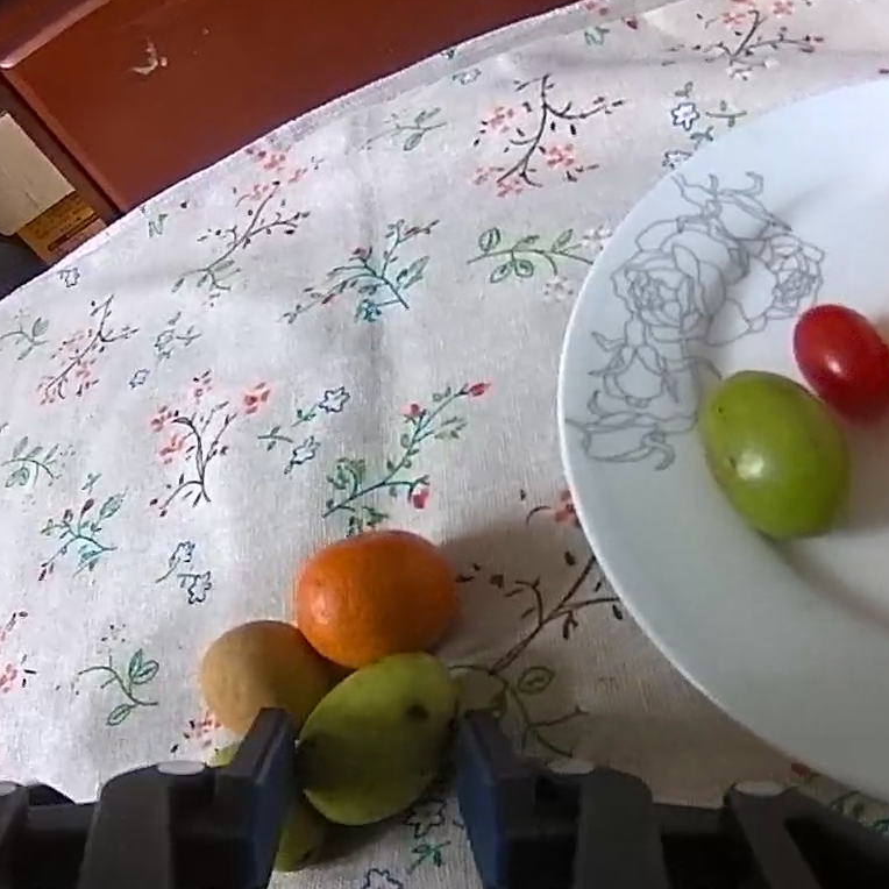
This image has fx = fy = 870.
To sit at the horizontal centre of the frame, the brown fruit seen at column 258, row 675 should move right.
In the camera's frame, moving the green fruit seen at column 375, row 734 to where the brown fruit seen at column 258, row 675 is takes 24 millimetres left, 3 millimetres up and 40 millimetres forward.
